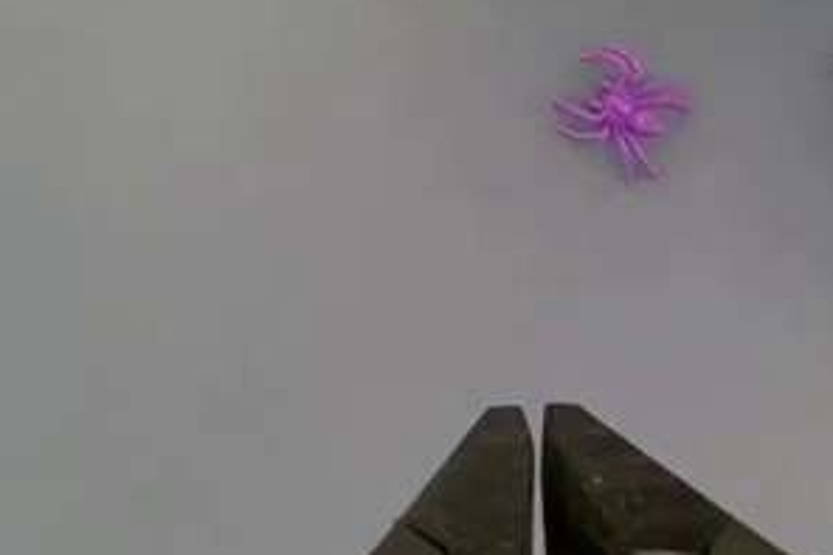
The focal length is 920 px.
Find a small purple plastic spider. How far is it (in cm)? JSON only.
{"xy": [617, 114], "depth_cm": 21.3}
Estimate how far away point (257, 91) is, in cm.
19.9
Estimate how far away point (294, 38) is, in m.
0.20
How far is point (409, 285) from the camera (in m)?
0.21
